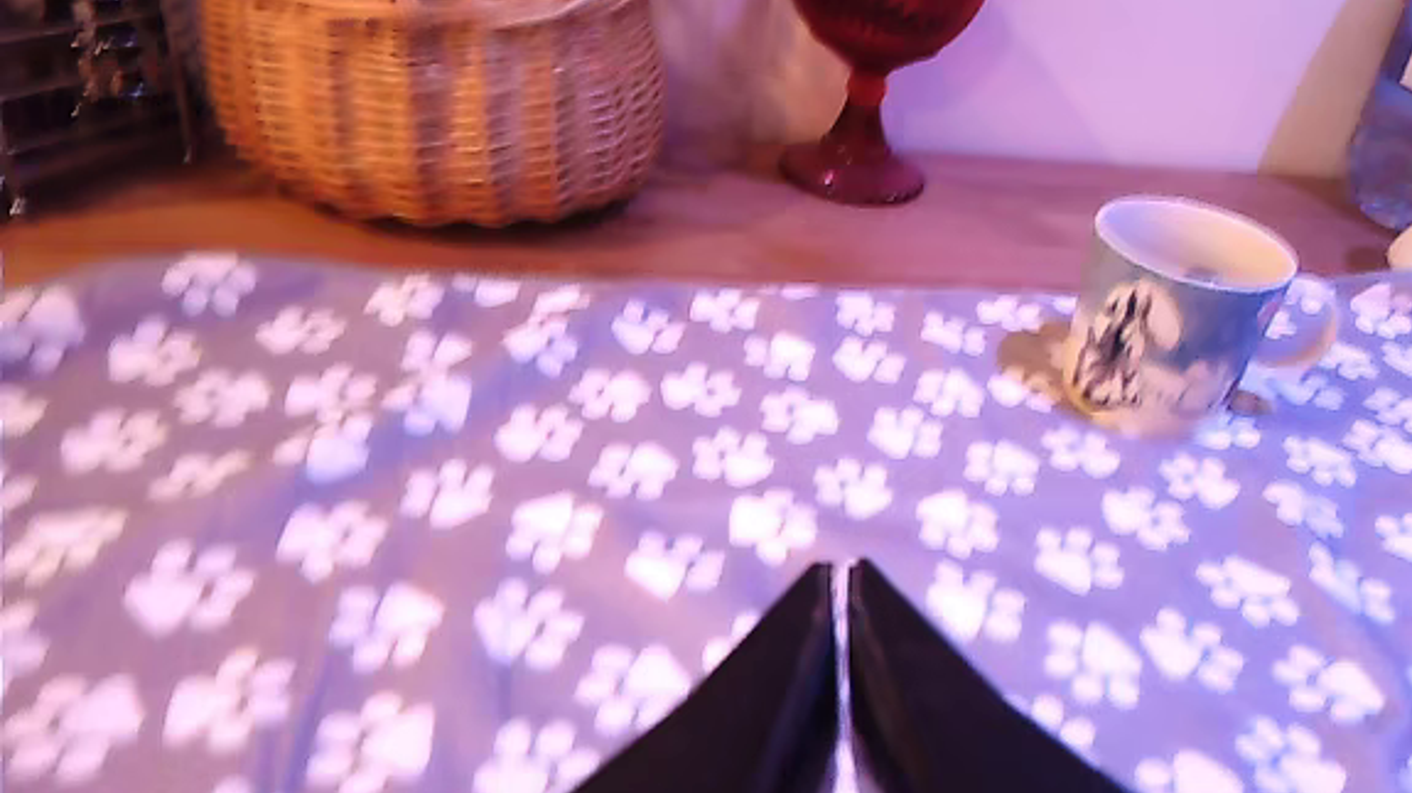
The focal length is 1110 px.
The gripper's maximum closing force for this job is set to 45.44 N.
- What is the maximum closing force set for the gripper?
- The maximum closing force is set to 45.44 N.
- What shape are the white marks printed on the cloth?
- The white marks are shaped like paw prints.
- Edge to edge, how wide is the coffee cup seen at (1179, 308)?
- roughly 74 millimetres
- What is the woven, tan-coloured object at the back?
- It is a wicker basket.
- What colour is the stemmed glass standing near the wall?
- The stemmed glass is dark red.
